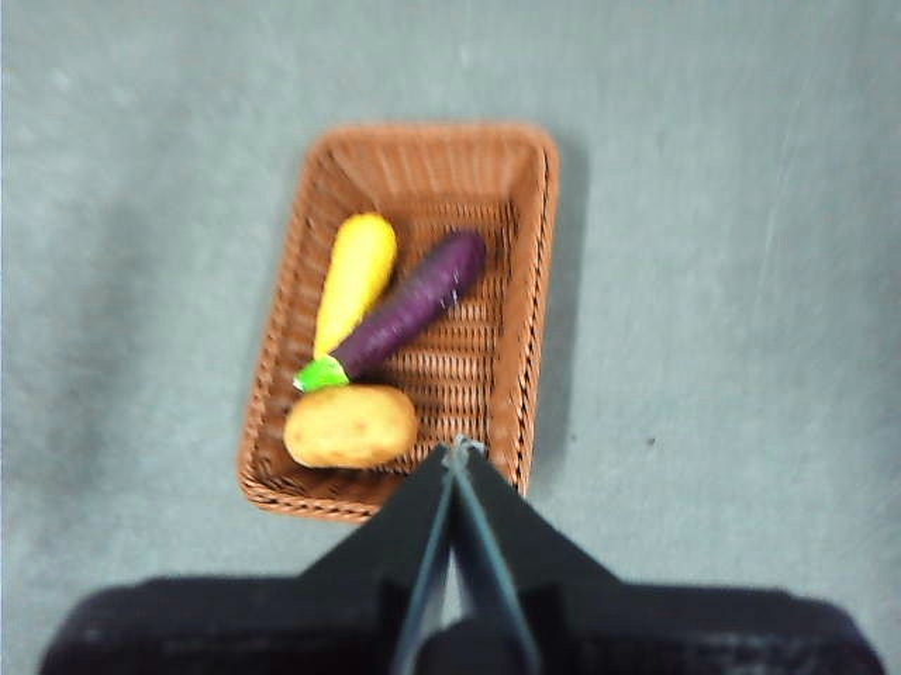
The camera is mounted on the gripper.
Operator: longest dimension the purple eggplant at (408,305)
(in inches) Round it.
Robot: approximately 6 inches
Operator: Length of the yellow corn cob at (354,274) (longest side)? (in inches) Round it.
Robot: approximately 4 inches
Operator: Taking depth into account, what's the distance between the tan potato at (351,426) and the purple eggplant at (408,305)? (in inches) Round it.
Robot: approximately 4 inches
